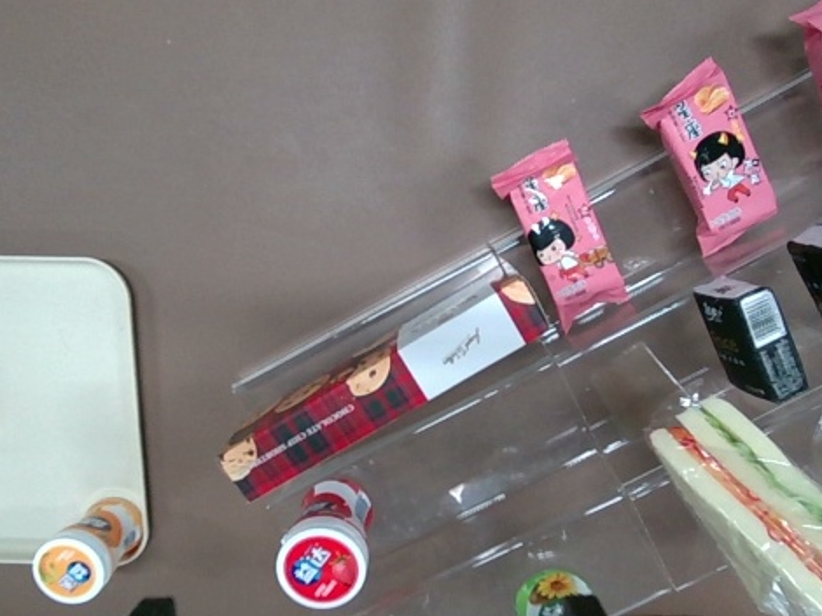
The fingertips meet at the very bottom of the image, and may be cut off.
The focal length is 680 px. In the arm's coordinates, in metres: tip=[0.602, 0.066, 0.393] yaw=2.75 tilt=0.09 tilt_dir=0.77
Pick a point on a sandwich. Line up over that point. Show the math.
Sandwich: at (787, 522)
Going straight down, the gripper lands at: (421, 361)
Error right in the picture ≈ 0.194 m
Error up in the picture ≈ -0.070 m
Picture right, in the arm's axes = (cos(yaw), sin(yaw)) = (cos(2.75), sin(2.75)) = (-0.924, 0.382)
Picture up, in the arm's axes = (-sin(yaw), cos(yaw)) = (-0.382, -0.924)
Move = error right * picture right + error up * picture up = 0.194 * (-0.924, 0.382) + (-0.070) * (-0.382, -0.924) = (-0.153, 0.139) m
Target = tip + move = (0.602, 0.066) + (-0.153, 0.139) = (0.449, 0.205) m
Length of the move = sqrt((-0.153)^2 + 0.139^2) = 0.207 m
Lined up before moving (within 0.02 m)? 0.207 >= 0.02, so no
